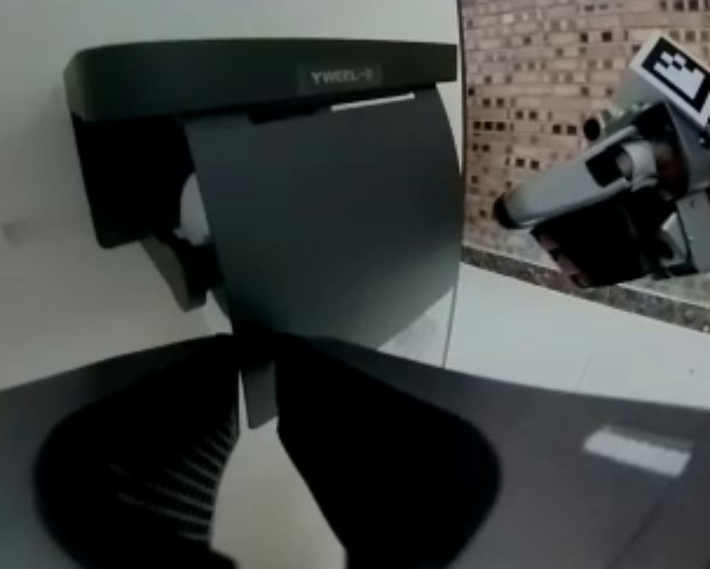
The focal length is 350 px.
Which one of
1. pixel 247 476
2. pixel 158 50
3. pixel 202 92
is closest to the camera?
pixel 158 50

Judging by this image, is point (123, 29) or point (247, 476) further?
point (247, 476)

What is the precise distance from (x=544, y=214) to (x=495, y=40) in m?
1.77

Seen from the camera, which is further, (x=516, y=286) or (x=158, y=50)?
(x=516, y=286)

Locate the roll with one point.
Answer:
(190, 202)

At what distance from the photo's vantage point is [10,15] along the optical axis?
0.07 metres

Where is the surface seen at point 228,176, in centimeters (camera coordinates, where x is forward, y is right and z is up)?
(9.6, -3.7, 3.1)

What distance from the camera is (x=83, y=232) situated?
0.15 meters

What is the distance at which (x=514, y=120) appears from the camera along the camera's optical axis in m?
1.57

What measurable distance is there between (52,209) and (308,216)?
0.430ft

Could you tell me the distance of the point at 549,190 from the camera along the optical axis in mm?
211

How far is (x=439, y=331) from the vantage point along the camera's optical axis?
1.623ft

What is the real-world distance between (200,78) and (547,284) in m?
2.05

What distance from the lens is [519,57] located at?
142.9cm

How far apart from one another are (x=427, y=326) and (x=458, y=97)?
27.3cm

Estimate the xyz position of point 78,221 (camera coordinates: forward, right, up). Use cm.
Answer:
(14.2, -13.8, 2.4)

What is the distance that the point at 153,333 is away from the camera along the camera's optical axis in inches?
7.96

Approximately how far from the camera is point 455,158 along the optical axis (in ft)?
0.53
